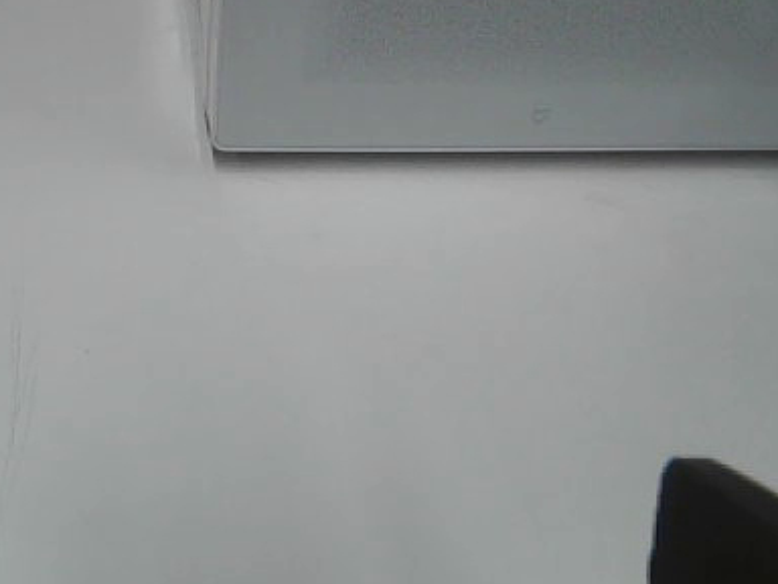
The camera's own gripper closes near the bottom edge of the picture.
Input: What side-to-side motion aligns the claw with the microwave at (392, 3) in millimetres? Format: JSON Count left as positive.
Output: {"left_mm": -68}
Input: How much up-down offset separates the microwave at (392, 3) from the TCP's approach line in the tool frame in millimetres? Format: JSON Use signs: + is down.
Output: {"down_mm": -35}
